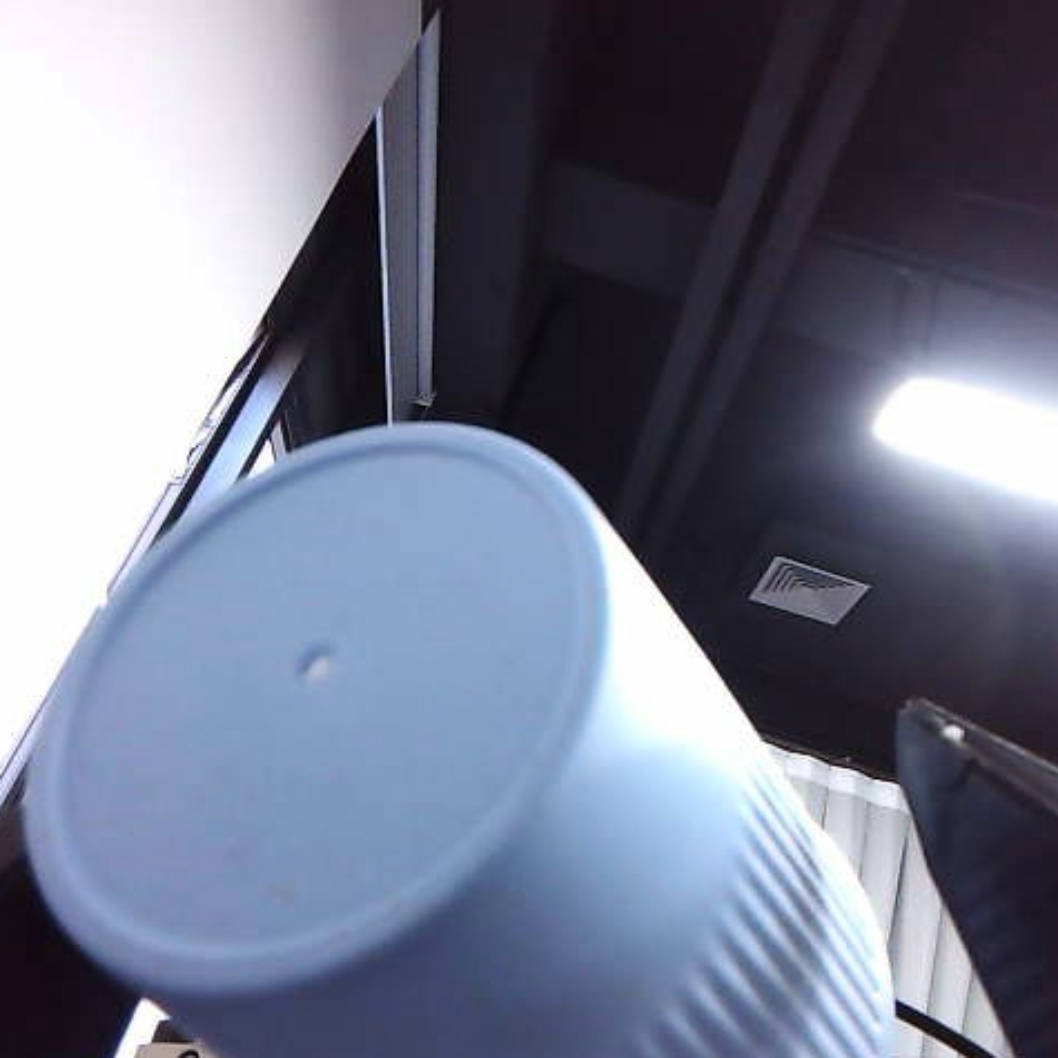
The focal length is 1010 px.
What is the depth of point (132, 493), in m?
1.42
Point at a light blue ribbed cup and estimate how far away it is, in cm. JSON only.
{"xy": [386, 758], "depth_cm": 7.6}
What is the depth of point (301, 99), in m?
1.51
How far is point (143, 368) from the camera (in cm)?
131.7
